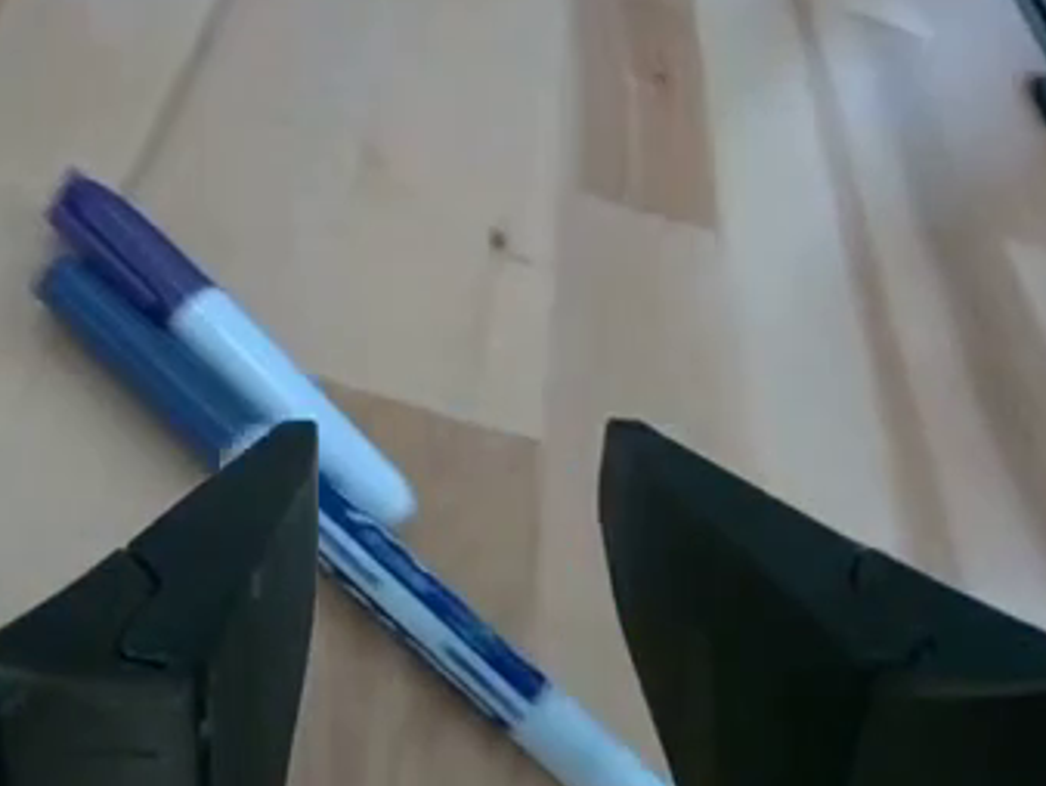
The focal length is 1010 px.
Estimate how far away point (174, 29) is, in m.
0.239
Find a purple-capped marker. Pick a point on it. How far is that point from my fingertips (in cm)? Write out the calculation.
Where the fingertips would meet: pixel (468, 473), depth ~ 11.0 cm
Purple-capped marker: pixel (103, 227), depth ~ 18.0 cm
Ahead = object depth - fingertip depth = 18.0 - 11.0 = 7.0 cm
Right of the fingertips ~ -5.9 cm
Down from the fingertips ~ -3.2 cm
Straight-line distance = sqrt(ahead**2 + right**2 + down**2) = sqrt(7.0**2 + (-5.9)**2 + (-3.2)**2) = 9.7 cm
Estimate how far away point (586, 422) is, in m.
0.197
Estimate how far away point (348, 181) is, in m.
0.222
